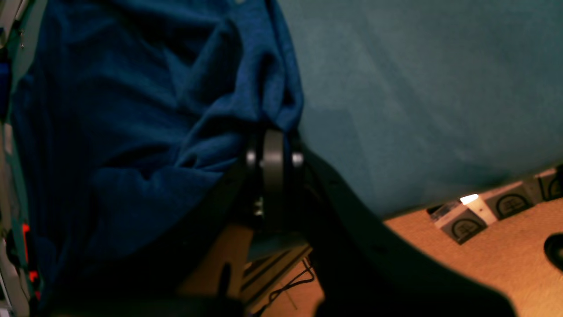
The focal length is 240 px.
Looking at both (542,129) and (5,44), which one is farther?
(5,44)

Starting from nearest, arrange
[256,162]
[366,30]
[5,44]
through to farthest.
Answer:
[256,162], [366,30], [5,44]

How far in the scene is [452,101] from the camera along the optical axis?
11.7 centimetres

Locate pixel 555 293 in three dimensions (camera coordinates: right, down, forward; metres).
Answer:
(0.696, 0.341, 0.595)

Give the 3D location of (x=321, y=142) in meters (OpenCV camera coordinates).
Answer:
(0.024, -0.010, 0.150)

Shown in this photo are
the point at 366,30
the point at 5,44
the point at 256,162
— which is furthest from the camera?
the point at 5,44

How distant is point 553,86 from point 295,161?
0.113m

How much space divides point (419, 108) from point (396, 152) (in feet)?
0.083

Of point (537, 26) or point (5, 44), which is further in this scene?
point (5, 44)

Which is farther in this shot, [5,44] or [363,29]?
[5,44]

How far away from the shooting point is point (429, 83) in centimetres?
12.2

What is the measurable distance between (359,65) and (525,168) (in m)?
0.092

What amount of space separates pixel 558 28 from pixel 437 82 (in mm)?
47

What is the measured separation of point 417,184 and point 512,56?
0.230 feet

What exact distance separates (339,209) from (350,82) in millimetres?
96

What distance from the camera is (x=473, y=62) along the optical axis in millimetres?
112

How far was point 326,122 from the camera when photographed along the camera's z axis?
149mm

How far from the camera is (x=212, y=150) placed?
5.17 inches

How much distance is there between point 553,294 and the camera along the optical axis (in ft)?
1.958

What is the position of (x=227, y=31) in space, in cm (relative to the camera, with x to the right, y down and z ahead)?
(-2.8, -6.7, 12.5)

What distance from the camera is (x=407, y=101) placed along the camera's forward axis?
127 mm

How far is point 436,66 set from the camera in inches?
4.75

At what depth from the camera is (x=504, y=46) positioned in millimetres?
107
